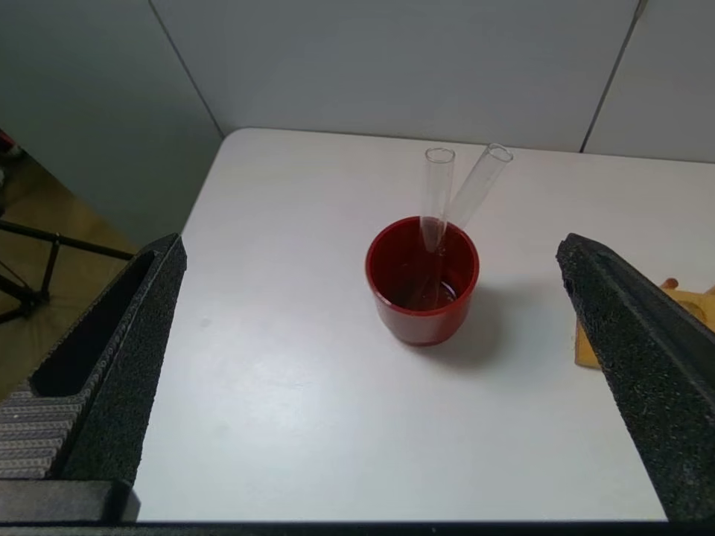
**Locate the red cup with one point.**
421,323

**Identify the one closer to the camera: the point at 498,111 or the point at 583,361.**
the point at 583,361

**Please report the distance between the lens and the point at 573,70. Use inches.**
roughly 16.0 in

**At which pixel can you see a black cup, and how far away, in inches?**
I can't find the black cup in this picture.

